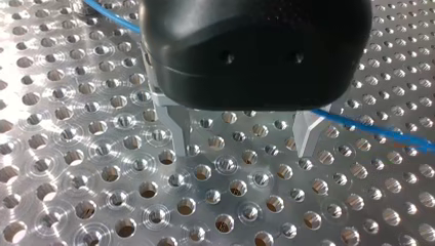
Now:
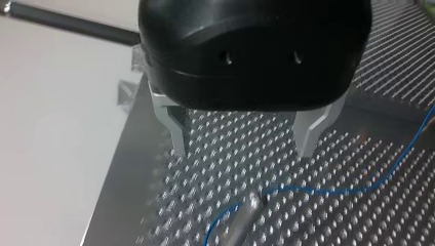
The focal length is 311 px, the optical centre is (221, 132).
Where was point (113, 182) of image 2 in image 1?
out of view
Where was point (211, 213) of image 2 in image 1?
out of view
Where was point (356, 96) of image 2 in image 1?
out of view
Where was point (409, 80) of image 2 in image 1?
out of view
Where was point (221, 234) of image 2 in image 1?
out of view
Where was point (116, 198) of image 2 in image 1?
out of view
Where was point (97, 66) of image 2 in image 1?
out of view
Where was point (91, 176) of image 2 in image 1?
out of view
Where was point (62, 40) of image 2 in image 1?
out of view
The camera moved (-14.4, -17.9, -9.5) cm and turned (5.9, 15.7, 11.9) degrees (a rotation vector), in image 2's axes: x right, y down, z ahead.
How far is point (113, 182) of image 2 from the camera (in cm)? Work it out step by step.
Same point in image 1: out of view, so can't triangulate
Estimated depth ≈ 33.1 cm
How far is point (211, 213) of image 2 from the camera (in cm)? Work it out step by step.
Same point in image 1: out of view, so can't triangulate
Estimated depth ≈ 33.5 cm
